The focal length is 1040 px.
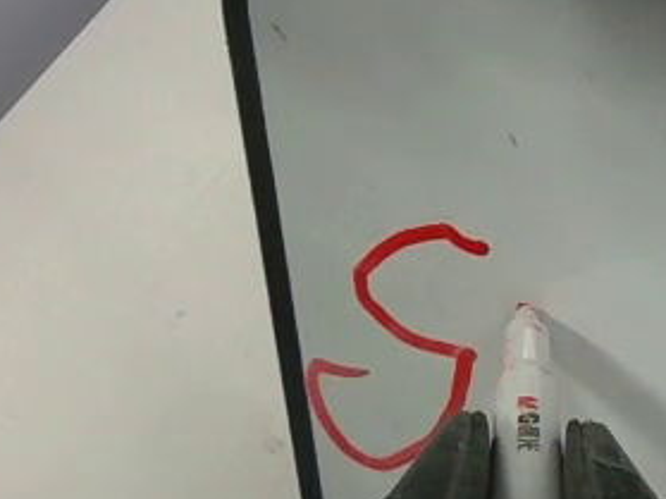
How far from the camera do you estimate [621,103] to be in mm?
167

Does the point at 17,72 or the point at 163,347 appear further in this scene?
the point at 17,72

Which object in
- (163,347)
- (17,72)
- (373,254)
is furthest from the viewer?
(17,72)

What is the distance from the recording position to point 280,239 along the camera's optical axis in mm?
213

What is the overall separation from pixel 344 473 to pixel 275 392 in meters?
0.206

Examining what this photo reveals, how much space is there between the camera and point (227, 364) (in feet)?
1.457

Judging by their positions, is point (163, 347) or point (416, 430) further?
point (163, 347)

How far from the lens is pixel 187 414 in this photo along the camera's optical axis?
17.47 inches

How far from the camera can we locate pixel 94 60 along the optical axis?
58.8cm

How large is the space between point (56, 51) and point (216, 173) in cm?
20.7

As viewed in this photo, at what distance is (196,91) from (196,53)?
2.5 centimetres

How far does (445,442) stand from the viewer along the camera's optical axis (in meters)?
0.131

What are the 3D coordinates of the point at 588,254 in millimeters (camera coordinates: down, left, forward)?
(1, -45, 177)

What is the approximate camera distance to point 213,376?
0.446 meters

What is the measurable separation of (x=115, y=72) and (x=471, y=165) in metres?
0.417

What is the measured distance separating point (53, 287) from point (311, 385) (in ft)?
1.074

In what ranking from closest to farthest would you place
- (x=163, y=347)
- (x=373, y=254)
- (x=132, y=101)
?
(x=373, y=254)
(x=163, y=347)
(x=132, y=101)

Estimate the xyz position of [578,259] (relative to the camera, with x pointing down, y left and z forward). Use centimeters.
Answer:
(0.2, -4.3, 17.8)

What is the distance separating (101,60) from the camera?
585mm

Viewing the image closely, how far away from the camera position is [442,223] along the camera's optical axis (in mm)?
192

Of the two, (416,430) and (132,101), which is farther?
(132,101)

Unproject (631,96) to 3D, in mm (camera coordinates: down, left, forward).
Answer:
(-25, -49, 166)

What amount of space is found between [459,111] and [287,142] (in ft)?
0.124
